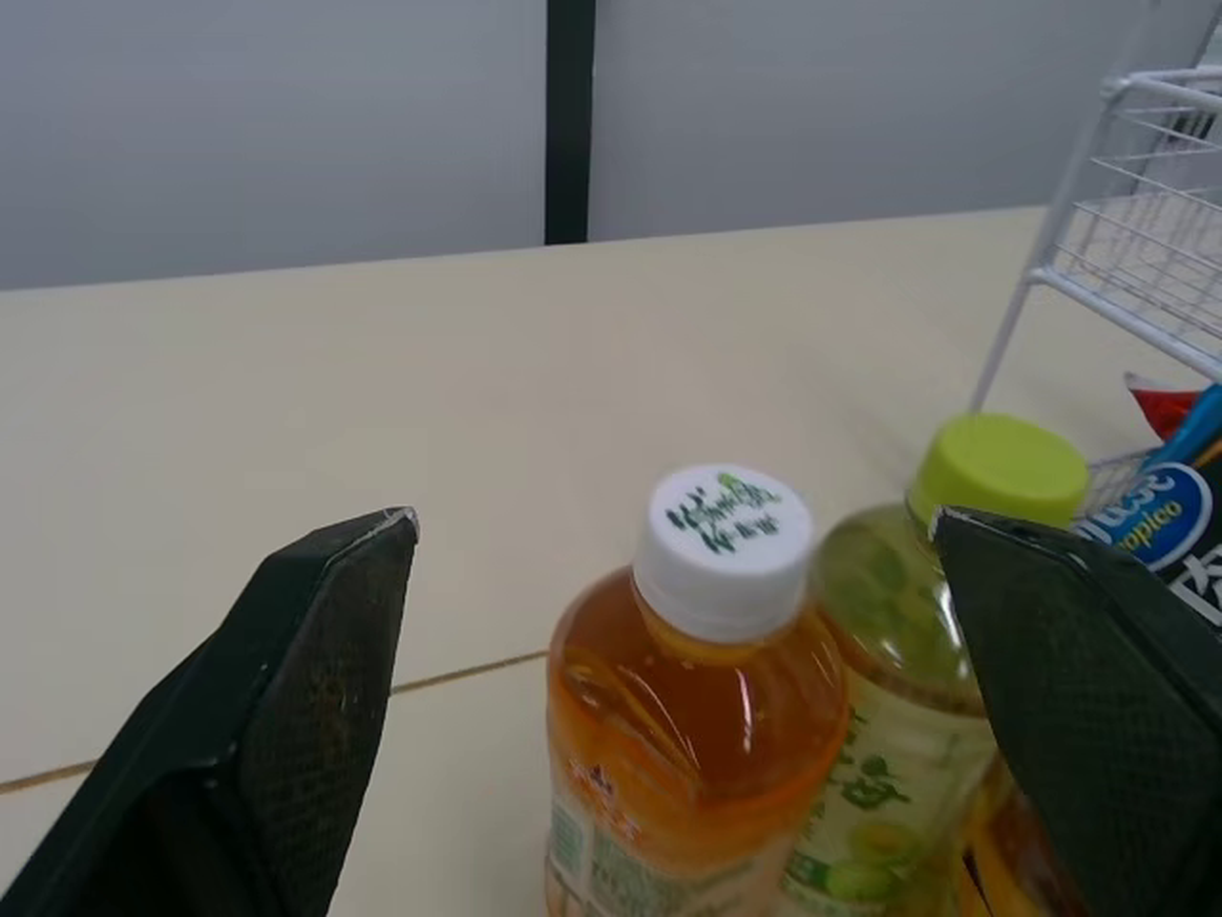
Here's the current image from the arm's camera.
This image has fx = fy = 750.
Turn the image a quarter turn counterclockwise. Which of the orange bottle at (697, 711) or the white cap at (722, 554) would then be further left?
the white cap
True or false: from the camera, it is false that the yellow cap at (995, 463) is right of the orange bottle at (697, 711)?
false
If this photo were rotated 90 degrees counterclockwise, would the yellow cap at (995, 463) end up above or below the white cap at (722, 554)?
above
